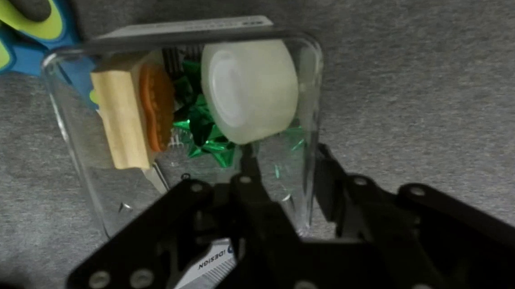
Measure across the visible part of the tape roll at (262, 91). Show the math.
Actual size ≈ 4.5 cm
Edges: (247, 41), (253, 141)
Size in pixels = √((253 - 247)² + (141 - 41)²) = 100 px
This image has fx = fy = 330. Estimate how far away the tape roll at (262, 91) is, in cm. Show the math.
Distance = focal length · actual size / size in pixels = 330 · 4.5 / 100 = 14.8 cm
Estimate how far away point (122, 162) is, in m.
0.165
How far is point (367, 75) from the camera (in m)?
0.198
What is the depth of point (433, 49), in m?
0.191
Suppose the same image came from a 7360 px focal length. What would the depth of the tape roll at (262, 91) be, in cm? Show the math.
Distance = focal length · actual size / size in pixels = 7360 · 4.5 / 100 = 331.2 cm
